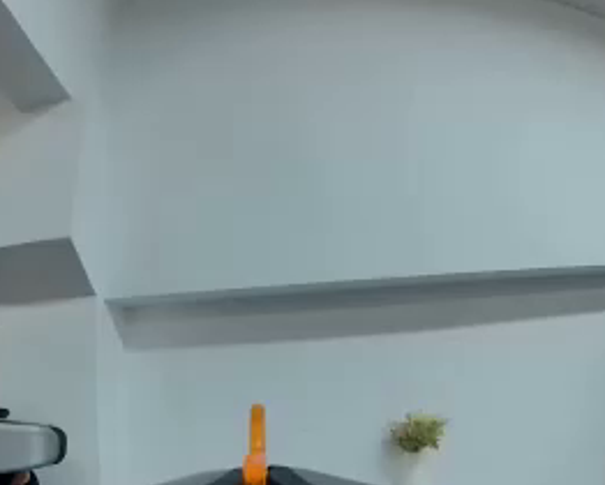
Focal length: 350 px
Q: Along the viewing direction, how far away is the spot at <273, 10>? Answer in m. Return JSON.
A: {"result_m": 1.457}
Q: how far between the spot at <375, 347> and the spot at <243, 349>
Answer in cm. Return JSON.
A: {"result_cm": 43.8}
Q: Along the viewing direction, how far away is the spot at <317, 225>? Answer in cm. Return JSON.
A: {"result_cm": 108.0}
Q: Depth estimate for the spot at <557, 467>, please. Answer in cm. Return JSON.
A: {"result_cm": 98.5}
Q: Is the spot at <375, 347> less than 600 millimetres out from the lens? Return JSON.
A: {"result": false}
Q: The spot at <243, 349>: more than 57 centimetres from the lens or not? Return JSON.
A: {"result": true}
